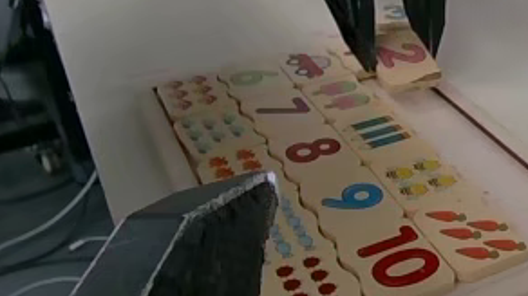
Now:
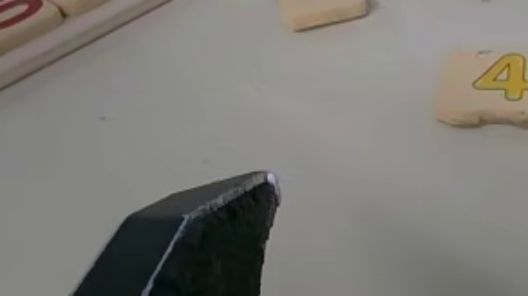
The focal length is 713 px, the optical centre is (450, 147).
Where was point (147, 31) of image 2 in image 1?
out of view
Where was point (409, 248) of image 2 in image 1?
out of view
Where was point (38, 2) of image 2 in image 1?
[435, 260]
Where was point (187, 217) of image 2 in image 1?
on the gripper
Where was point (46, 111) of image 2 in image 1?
out of view
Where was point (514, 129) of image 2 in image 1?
out of view
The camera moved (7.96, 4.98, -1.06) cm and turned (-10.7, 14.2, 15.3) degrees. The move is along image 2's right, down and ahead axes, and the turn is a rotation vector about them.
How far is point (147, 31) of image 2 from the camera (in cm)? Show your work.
Match in image 1: out of view, so can't triangulate
Depth by eye: about 23.0 cm
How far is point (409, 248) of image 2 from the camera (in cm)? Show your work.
Match in image 1: out of view, so can't triangulate
Depth by eye: about 15.9 cm
